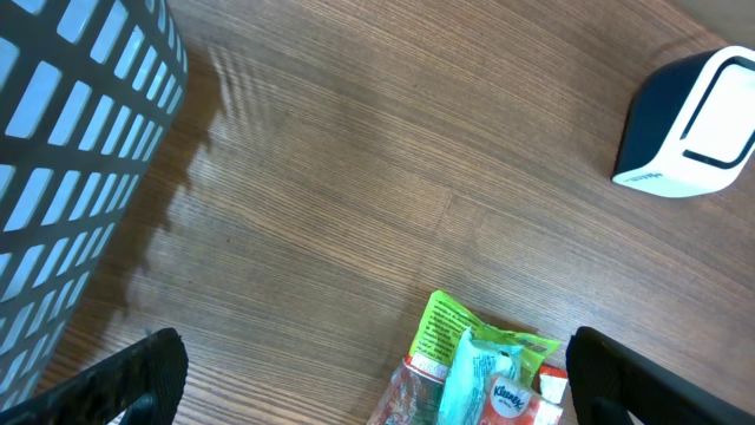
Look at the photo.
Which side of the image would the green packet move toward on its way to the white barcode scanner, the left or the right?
right
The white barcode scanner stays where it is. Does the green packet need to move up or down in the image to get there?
up
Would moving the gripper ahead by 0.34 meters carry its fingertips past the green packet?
yes
